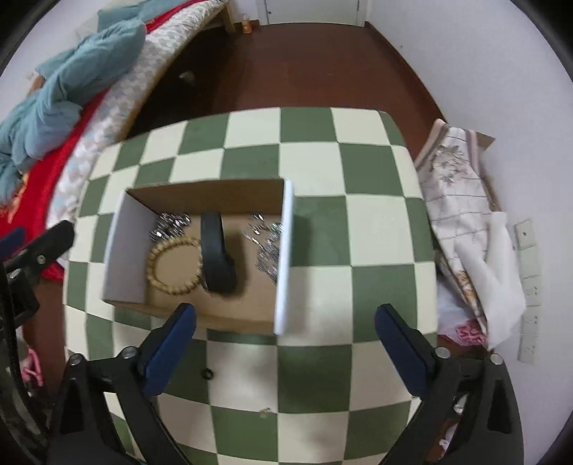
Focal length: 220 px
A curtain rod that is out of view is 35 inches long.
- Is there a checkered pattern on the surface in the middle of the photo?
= Yes, the surface has a checkered pattern.
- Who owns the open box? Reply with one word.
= Unknown
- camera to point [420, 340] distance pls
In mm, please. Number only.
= 72
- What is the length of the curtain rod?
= The curtain rod is 35 inches long.
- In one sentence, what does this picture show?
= An open box holding a beaded loop, silvery chain-like items and a black object sits on a green and white checkered surface, with black gripper parts in the foreground and a bed in the background.
